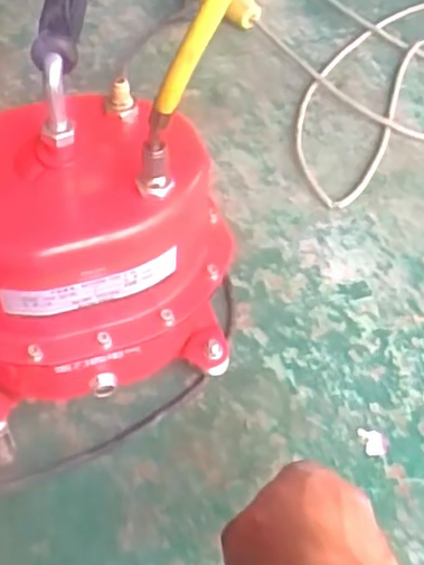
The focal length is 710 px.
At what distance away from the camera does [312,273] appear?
2.093ft

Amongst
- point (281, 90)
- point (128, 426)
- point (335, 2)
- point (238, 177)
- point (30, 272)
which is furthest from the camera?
point (335, 2)

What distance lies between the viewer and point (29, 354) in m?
0.419

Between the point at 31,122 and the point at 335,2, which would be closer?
the point at 31,122

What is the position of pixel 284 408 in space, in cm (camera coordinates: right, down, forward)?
(5.5, 9.7, 55.9)

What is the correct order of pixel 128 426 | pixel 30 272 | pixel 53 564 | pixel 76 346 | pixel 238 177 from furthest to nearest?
1. pixel 238 177
2. pixel 128 426
3. pixel 53 564
4. pixel 76 346
5. pixel 30 272

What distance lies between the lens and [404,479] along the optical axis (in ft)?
1.754

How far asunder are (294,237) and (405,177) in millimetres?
142

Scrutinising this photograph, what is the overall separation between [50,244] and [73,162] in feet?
0.179

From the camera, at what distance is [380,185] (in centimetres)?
70.2

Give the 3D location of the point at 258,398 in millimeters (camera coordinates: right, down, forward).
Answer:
(36, 91, 565)

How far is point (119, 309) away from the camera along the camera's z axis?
1.435 ft

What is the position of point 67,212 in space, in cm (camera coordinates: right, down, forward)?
(-8.0, -3.9, 38.9)

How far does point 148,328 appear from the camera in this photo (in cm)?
44.0

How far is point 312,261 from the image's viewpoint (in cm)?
64.4

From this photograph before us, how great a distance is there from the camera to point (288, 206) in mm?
685

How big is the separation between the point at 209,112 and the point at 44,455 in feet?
1.369

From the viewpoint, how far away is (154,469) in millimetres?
526

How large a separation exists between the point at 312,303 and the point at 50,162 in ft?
0.980

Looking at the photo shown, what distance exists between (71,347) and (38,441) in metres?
0.131

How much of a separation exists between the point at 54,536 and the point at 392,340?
0.307 metres

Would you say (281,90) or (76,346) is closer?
(76,346)
